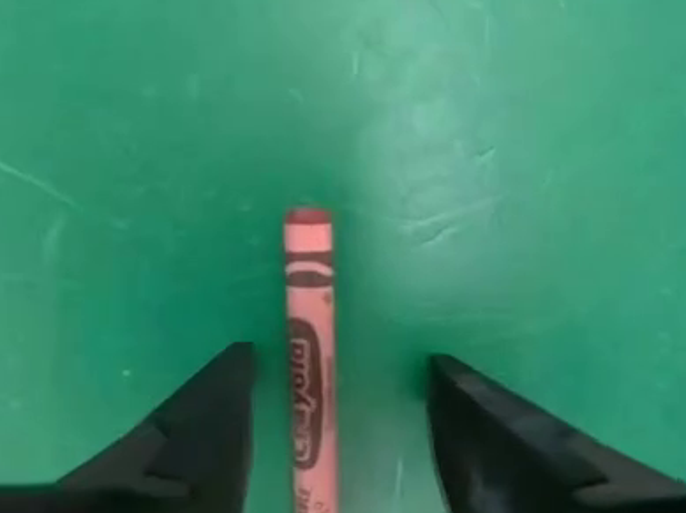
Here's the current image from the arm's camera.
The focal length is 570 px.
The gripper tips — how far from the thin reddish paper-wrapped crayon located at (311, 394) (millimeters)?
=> 10
